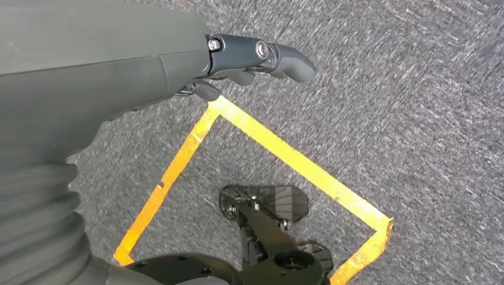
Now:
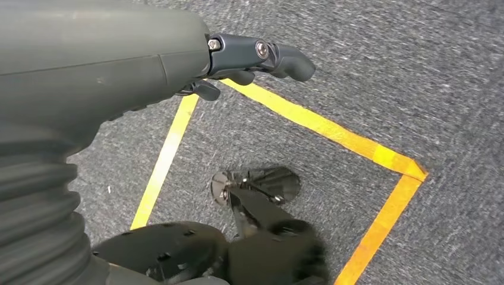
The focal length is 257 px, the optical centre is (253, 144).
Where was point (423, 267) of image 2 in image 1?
out of view
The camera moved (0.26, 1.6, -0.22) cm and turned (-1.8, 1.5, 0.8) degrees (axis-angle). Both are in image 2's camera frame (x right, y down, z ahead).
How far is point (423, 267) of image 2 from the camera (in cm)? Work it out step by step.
Match in image 1: out of view, so can't triangulate
Depth by eye ≈ 48.1 cm
